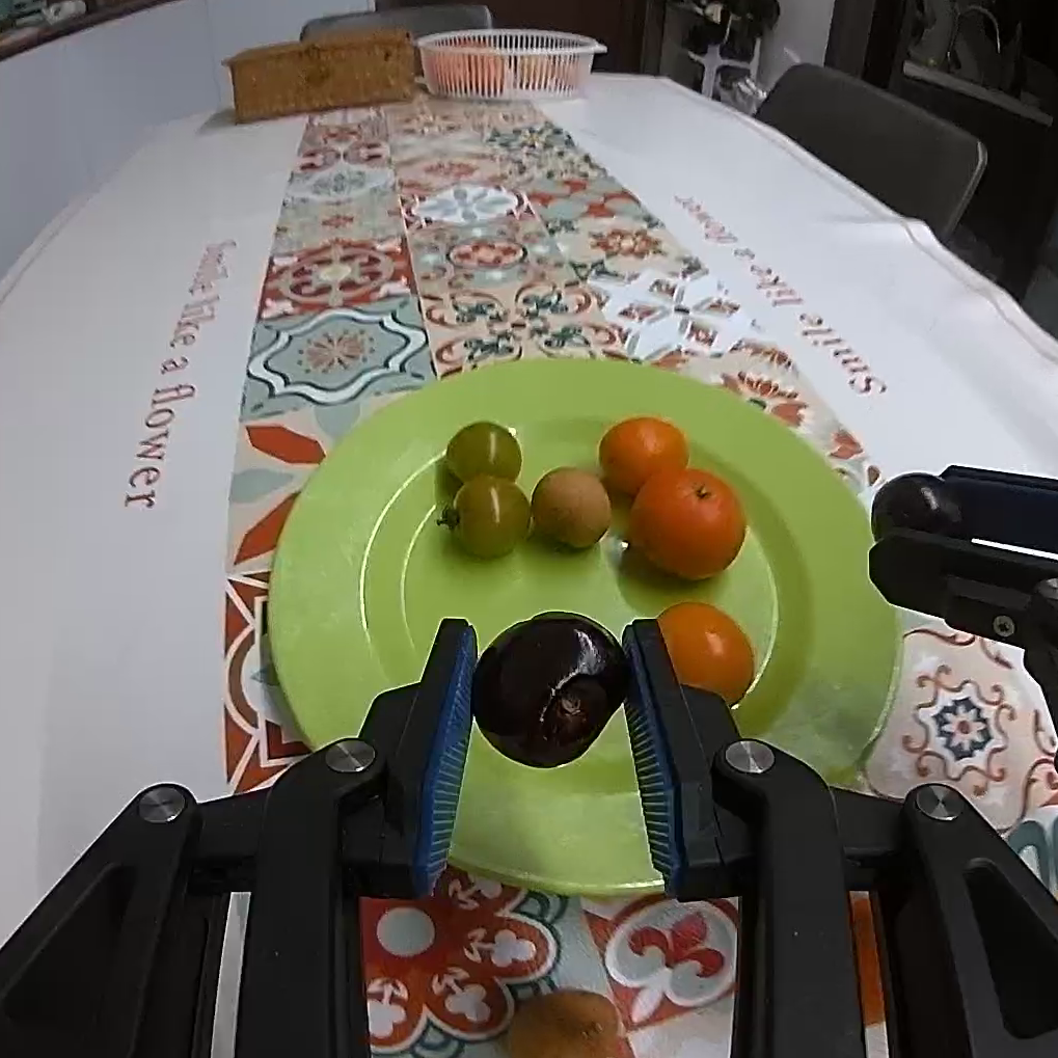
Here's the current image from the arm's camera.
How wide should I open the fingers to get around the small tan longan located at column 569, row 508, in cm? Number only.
2.8

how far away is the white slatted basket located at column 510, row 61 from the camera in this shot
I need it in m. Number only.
0.722

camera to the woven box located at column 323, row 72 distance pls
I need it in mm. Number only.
683

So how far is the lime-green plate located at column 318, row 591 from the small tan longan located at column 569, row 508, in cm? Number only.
8.9

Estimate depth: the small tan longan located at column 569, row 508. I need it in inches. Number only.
8.6

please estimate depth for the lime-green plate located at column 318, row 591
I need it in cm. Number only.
19.8

